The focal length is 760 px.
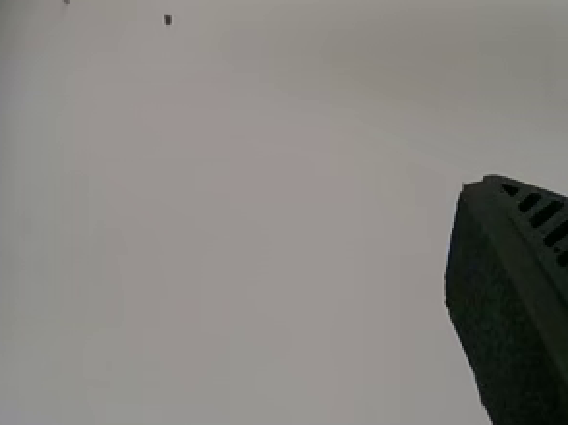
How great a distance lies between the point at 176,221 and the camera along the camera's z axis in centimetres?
39.8

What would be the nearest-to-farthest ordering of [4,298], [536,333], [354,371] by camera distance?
[536,333], [4,298], [354,371]

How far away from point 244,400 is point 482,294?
0.298 meters

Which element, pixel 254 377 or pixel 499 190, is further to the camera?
pixel 254 377

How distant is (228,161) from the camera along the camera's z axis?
1.344 feet

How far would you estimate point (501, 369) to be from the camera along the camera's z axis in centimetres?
9.9

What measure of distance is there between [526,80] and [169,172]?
22.1cm

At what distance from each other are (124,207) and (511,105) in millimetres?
233

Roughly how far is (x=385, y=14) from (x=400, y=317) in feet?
0.580

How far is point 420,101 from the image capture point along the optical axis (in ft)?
1.441

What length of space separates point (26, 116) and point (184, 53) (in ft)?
0.309

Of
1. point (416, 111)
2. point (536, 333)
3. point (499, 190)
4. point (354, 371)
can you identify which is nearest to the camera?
point (536, 333)

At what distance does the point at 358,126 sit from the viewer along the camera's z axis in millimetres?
428

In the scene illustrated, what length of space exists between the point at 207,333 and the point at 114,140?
11.3 cm

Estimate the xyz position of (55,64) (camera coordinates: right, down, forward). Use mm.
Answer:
(-126, -81, 402)

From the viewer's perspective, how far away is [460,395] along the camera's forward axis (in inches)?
16.07

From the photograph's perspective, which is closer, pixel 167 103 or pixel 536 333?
pixel 536 333

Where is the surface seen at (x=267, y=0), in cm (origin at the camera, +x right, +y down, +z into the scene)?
(-1.0, -12.4, 43.3)

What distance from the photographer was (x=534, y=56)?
0.460 meters

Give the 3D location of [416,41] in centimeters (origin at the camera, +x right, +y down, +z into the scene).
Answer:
(7.8, -10.2, 44.7)

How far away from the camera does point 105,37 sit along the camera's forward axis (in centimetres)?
41.0

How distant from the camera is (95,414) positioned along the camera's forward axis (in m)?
0.371

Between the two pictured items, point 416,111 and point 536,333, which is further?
point 416,111
